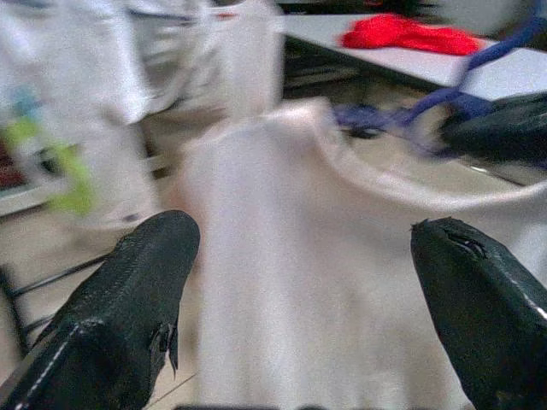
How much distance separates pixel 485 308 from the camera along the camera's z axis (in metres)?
0.068

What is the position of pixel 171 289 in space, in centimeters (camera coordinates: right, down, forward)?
(-2.4, 2.0, 8.0)

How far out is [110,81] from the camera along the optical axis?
64.2 cm

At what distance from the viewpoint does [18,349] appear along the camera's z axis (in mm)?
835

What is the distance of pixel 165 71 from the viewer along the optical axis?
2.655 feet

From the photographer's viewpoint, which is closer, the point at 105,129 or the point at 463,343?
the point at 463,343

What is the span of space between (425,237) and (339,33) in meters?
0.944

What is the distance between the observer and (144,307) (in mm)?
67

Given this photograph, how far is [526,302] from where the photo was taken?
0.061m

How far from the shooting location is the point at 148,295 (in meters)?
0.069

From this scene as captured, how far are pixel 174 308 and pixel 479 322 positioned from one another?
0.218ft

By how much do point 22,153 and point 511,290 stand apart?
963 millimetres

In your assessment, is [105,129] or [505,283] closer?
[505,283]

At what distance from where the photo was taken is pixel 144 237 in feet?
0.254

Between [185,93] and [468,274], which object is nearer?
[468,274]

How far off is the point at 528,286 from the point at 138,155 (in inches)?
33.56

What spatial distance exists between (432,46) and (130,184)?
2.672ft

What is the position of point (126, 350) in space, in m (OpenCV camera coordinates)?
(-0.027, 0.026, 0.062)

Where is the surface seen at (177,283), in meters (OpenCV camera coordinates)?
(-0.024, 0.019, 0.084)

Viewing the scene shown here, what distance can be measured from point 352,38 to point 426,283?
2.706ft

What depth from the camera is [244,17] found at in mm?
837
